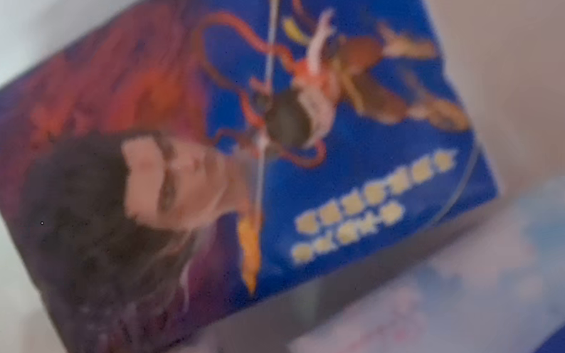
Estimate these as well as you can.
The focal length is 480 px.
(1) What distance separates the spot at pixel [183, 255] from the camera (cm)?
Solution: Maybe 7.3cm.
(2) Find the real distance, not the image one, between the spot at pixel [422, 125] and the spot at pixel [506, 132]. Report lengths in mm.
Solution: 42mm or so.
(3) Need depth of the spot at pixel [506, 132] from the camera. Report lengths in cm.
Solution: Close to 11.0cm.
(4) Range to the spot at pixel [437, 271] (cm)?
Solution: The spot at pixel [437, 271] sits about 8.2cm away.
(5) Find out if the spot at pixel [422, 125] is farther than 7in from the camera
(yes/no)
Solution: no
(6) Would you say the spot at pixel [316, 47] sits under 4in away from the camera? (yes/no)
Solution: yes
